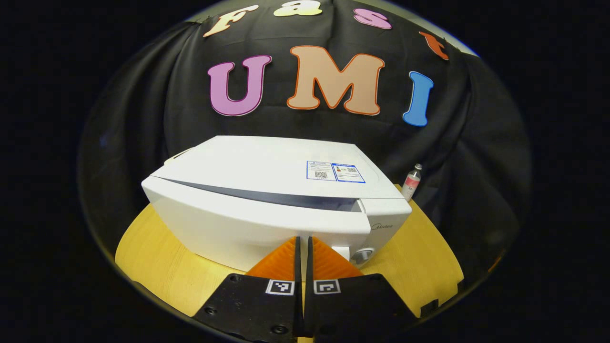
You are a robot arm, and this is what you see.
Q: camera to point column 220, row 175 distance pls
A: around 18.8 cm
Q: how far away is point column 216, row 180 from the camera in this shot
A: around 17.6 cm
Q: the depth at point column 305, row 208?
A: around 15.0 cm
